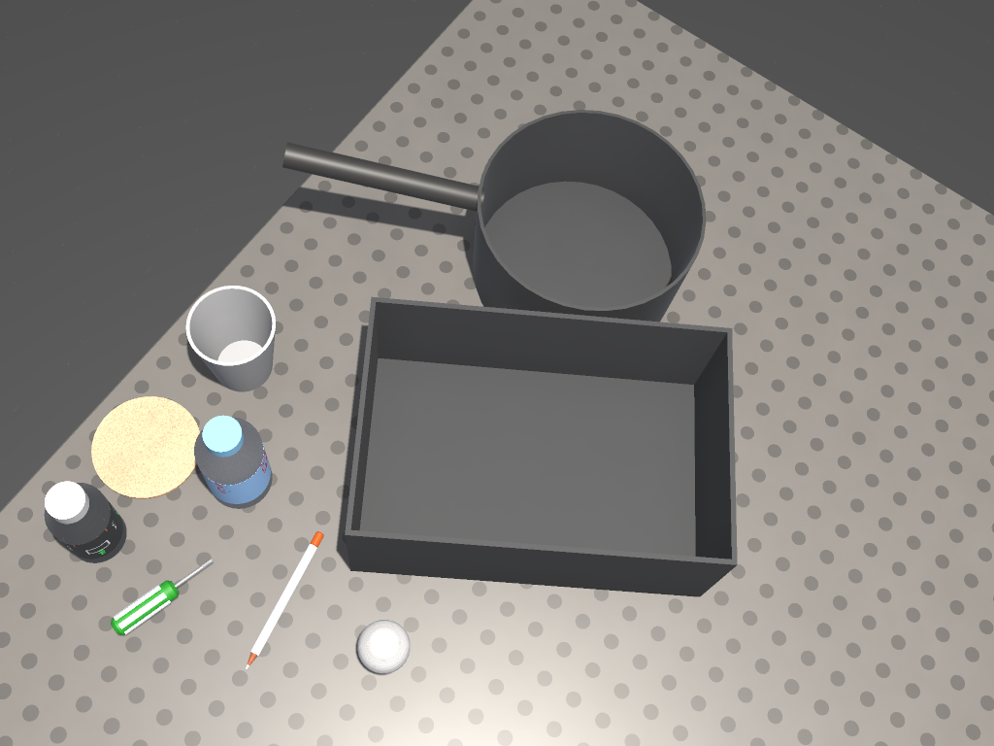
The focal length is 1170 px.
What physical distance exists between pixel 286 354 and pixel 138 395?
0.135 meters

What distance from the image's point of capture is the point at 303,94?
216.0 centimetres

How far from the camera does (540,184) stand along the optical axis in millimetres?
1141

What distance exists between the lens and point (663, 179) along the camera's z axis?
3.537ft

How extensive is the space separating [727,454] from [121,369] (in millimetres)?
1281

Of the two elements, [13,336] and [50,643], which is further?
[13,336]

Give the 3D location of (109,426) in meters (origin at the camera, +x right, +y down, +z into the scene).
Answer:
(-0.338, 0.047, 1.015)

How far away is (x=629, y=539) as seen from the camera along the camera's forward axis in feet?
3.327

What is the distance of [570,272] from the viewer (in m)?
1.109

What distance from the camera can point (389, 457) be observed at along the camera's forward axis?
1025 millimetres

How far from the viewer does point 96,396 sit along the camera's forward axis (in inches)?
75.01

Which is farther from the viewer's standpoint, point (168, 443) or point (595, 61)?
point (595, 61)

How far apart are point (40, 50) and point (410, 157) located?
1.315 metres

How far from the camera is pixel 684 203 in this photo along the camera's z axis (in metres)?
1.060

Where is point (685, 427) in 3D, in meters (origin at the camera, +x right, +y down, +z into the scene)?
(0.171, 0.050, 1.058)

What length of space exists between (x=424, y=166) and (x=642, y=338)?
30.4 cm

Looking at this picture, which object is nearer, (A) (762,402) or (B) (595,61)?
(A) (762,402)
